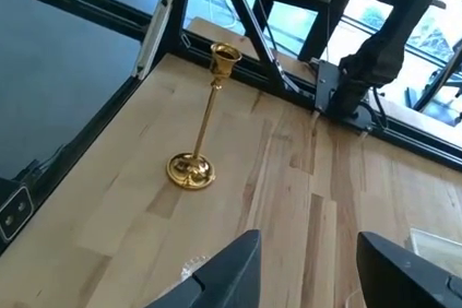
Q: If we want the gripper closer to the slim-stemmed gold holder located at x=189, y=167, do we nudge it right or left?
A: left
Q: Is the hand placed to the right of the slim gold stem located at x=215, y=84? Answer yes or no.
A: yes
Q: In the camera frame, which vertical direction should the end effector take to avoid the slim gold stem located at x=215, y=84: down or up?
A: down
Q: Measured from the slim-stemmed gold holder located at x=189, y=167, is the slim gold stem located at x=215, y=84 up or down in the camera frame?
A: up
